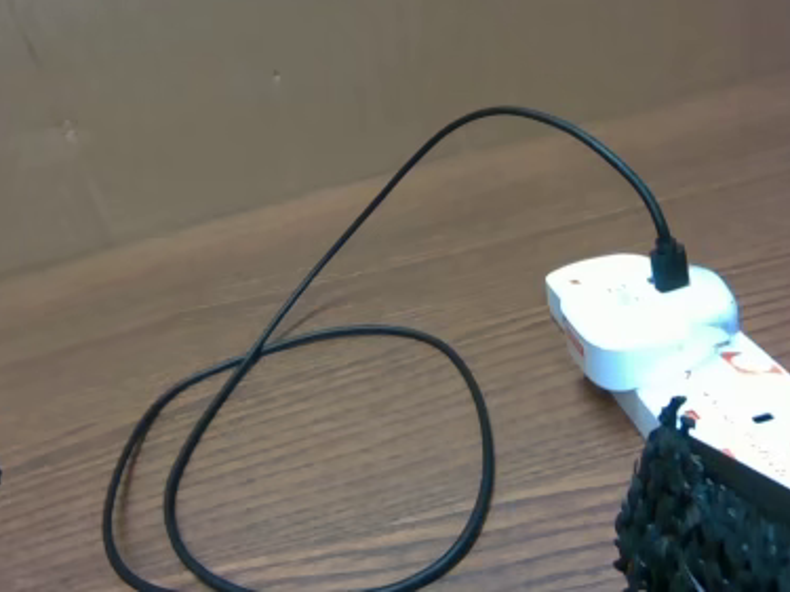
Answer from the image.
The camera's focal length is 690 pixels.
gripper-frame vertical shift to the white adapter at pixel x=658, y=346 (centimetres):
10.0 down
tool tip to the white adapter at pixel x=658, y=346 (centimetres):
24.3
